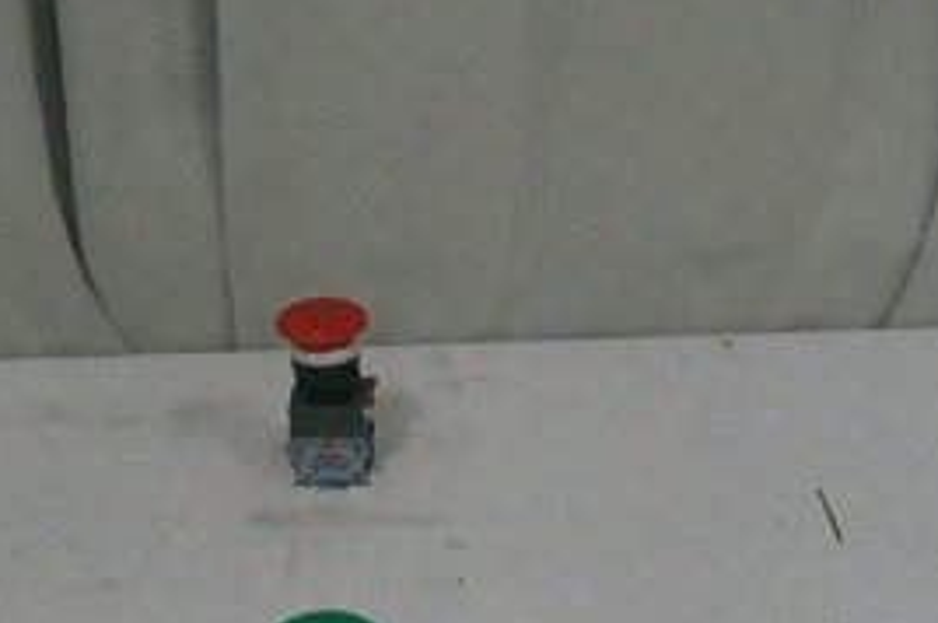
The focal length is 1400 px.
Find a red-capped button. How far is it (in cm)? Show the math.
Position in the image: (316, 323)
Opposite edges: (278, 325), (365, 325)
Size in pixels = 365 − 278 = 87 px
Physical size ≈ 3.7 cm
Distance from the camera = focal length × physical size ÷ size in pixels = 1400 × 3.7 ÷ 87 = 59.5 cm
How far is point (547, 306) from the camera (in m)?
0.71
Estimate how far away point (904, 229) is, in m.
0.68
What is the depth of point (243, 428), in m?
0.66
